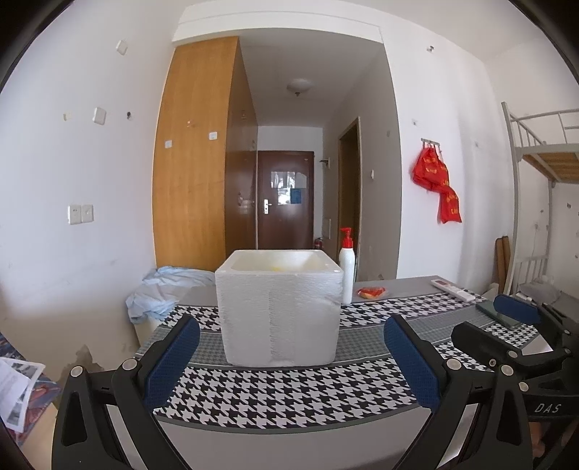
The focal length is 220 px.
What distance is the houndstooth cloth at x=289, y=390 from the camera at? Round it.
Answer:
27 centimetres
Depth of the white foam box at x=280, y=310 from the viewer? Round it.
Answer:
30 centimetres
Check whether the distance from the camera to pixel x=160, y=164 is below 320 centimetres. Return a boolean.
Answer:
true
